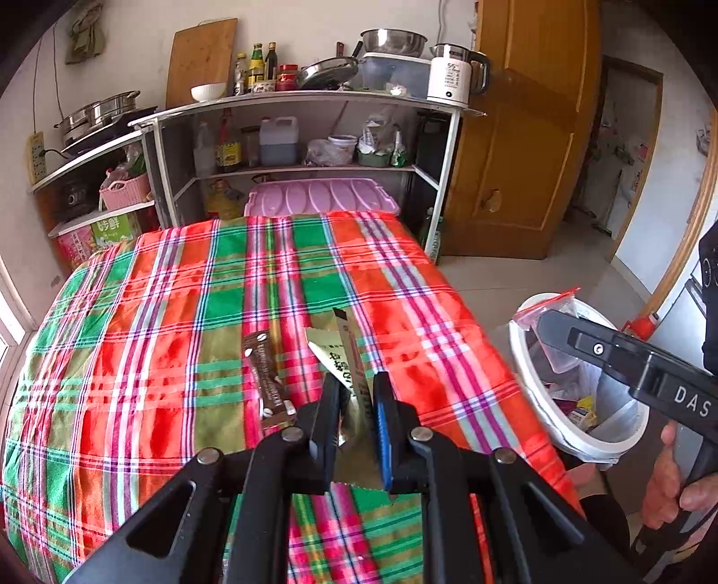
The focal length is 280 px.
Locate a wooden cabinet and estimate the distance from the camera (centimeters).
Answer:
[516, 157], 95.0 centimeters

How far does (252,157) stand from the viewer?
97.5 centimetres

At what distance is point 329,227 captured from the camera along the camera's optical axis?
0.37 meters

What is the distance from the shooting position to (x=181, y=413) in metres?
0.17

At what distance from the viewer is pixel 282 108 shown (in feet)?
3.00

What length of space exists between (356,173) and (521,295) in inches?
37.56

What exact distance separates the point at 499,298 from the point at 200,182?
1.45 meters

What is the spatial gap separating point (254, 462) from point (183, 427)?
0.500ft

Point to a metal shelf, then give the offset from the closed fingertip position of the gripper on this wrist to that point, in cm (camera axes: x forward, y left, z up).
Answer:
(299, 96), offset (50.9, 16.7, 67.3)

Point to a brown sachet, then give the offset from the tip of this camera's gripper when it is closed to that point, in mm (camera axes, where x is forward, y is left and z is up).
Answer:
[267, 382], offset (61, 64, -19)

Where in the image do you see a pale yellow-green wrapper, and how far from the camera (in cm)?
(343, 360), 10.8 cm

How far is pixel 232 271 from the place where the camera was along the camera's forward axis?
30.1 cm

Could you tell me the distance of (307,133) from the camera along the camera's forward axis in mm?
1040

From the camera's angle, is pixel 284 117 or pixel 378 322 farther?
pixel 284 117

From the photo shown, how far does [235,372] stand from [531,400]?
0.26 metres

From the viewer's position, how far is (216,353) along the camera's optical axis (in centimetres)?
21.9

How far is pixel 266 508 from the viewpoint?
4.9 centimetres

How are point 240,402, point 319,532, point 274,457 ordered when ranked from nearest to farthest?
point 274,457 → point 319,532 → point 240,402

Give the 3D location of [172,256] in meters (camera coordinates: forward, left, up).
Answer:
(0.306, 0.242, 0.069)

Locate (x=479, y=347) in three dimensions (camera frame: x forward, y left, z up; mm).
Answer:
(241, -118, -36)

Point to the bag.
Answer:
(539,308)

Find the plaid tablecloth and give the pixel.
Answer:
[180, 315]

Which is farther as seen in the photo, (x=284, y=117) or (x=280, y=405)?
(x=284, y=117)
